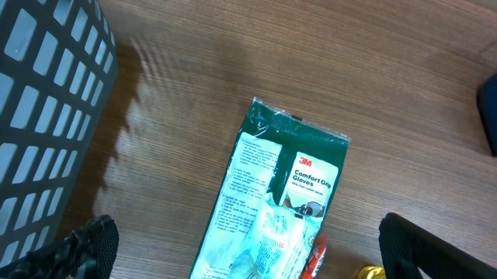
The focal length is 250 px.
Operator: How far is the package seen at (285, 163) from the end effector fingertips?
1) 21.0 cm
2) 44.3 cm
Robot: 1)
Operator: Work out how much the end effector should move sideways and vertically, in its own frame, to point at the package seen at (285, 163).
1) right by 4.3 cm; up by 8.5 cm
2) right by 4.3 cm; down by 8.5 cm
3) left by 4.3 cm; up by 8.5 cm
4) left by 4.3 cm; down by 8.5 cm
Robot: 2)
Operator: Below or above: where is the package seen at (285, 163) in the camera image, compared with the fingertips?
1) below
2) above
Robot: 2)
